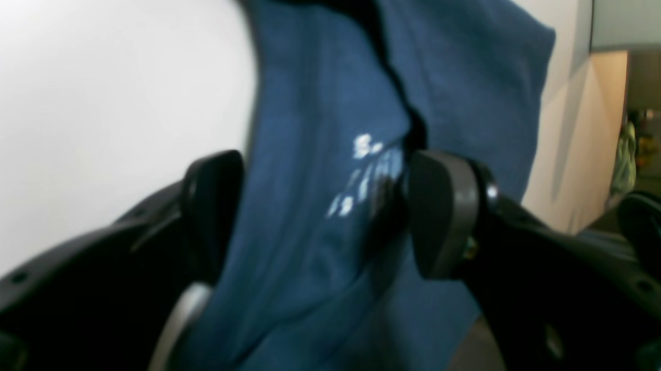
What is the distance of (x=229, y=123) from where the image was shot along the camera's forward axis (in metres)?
0.10

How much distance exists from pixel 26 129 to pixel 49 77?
1.4cm

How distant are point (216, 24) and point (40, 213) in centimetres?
7.4

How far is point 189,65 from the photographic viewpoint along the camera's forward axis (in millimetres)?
95

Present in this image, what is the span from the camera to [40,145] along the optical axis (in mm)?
75

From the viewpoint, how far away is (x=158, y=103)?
9.1 centimetres

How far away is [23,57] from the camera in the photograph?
7.1 cm

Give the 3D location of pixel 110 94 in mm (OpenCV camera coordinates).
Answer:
(-61, -25, 83)

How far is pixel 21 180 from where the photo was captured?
7.3 centimetres

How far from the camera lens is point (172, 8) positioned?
8.9cm

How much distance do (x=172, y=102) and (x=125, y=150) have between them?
0.02m

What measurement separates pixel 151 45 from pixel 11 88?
0.03m

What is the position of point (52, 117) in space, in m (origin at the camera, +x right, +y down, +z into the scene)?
(-0.071, -0.018, 0.076)

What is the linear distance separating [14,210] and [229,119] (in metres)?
0.06

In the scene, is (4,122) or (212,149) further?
(212,149)

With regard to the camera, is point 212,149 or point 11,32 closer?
point 11,32

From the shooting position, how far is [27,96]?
7.2 centimetres

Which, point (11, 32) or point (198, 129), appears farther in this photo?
point (198, 129)

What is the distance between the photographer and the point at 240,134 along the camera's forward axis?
96 millimetres

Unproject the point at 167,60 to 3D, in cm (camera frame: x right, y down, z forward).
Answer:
(-4.9, -3.8, 9.1)
